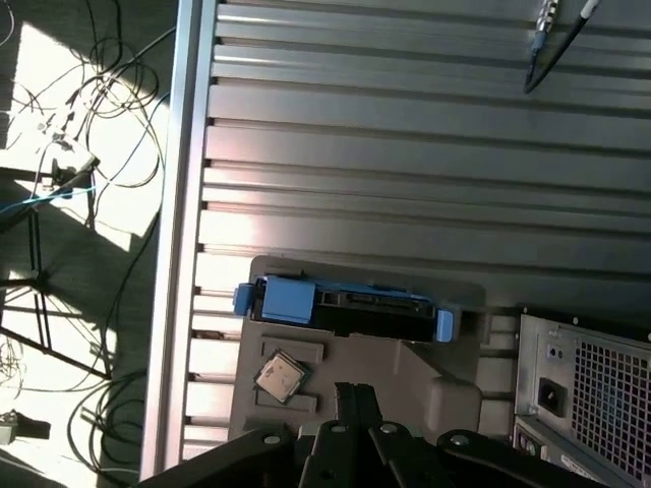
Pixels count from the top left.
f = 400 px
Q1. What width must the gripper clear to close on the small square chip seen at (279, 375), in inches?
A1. 1.4 in

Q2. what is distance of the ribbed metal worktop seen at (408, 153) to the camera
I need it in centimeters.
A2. 38.0 cm

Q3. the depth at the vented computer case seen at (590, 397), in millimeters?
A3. 289 mm

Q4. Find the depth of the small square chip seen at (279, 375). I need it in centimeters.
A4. 35.1 cm

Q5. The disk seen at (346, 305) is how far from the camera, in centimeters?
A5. 22.0 cm

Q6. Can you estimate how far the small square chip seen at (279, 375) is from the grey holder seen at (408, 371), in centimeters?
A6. 11.1 cm

